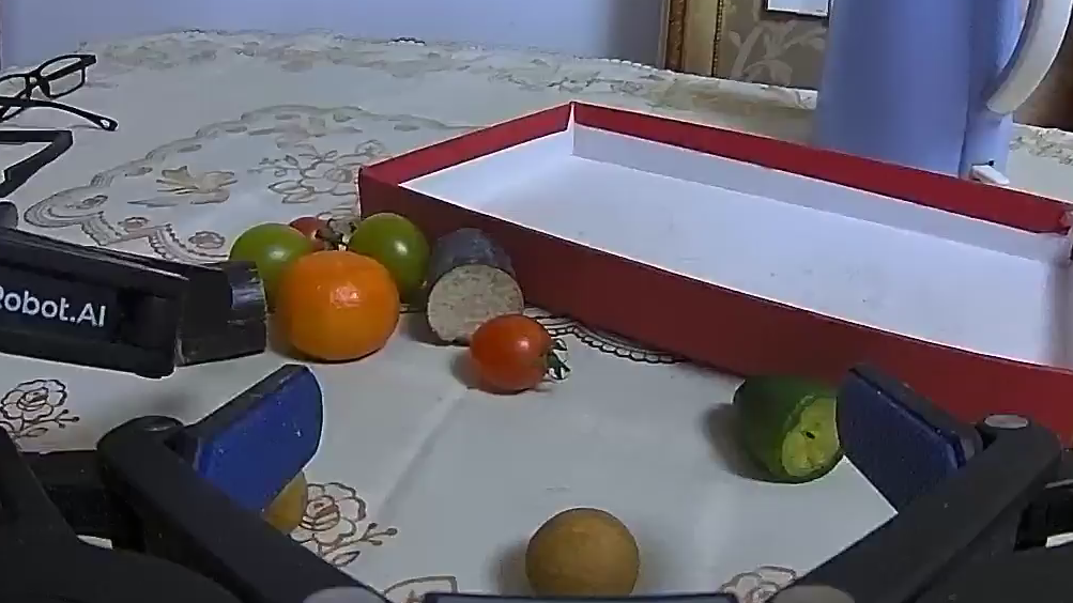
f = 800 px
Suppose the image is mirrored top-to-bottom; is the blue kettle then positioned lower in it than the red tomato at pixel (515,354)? yes
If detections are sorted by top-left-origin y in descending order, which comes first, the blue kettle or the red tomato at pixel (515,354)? the red tomato
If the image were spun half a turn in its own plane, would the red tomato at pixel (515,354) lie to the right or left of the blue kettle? right
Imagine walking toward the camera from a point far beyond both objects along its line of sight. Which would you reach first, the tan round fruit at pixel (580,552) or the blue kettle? the blue kettle
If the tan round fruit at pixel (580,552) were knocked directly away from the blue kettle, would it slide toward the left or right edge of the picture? left
